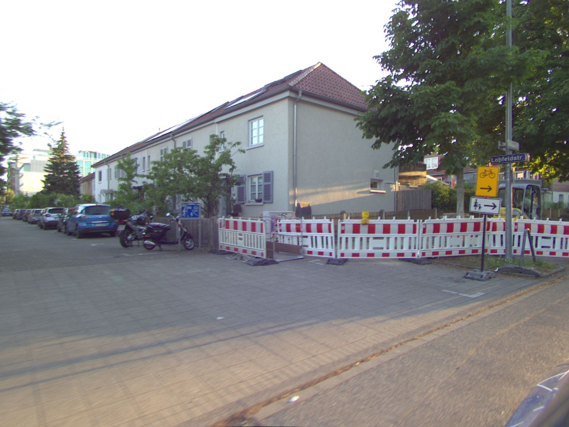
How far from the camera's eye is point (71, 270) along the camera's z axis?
7348mm

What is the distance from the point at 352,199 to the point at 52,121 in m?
13.1

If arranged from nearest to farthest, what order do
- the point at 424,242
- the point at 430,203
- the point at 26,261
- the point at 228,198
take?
1. the point at 26,261
2. the point at 424,242
3. the point at 228,198
4. the point at 430,203

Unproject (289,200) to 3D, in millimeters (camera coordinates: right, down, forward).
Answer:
(205, -522, 14883)

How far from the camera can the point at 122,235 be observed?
11.5m

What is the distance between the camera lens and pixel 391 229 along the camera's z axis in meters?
9.31

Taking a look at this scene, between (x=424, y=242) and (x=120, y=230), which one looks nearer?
(x=120, y=230)

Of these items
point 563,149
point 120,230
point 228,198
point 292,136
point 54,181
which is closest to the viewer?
point 120,230

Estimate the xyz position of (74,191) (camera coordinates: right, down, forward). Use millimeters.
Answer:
(-31660, -3238, 51444)

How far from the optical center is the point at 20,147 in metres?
7.62

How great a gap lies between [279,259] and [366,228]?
236 cm

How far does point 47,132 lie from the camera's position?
26.7ft

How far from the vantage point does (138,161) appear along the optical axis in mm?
28549

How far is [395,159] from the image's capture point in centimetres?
1086

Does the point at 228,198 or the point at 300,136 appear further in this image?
the point at 228,198

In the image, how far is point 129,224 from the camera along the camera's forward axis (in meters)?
11.7

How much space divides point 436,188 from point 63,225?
20802 mm

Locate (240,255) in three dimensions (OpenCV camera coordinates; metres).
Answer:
(-1.18, 1.09, 9.51)

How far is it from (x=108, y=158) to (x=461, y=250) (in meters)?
33.1

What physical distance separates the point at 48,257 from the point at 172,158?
5.32 metres

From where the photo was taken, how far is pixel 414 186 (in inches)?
887

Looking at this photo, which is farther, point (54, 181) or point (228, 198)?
point (54, 181)

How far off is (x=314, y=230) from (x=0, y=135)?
7708 mm
